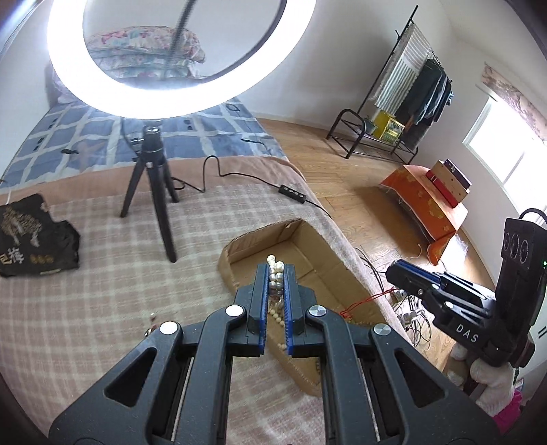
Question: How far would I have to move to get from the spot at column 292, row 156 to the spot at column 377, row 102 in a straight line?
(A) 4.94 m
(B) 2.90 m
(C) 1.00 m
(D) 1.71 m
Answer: C

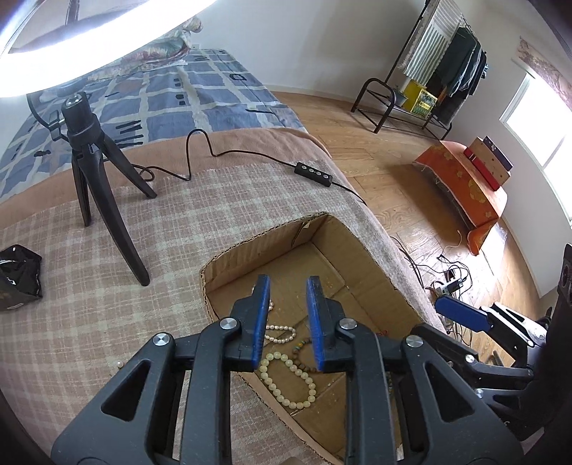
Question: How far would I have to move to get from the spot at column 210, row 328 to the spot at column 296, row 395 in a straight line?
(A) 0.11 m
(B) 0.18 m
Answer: B

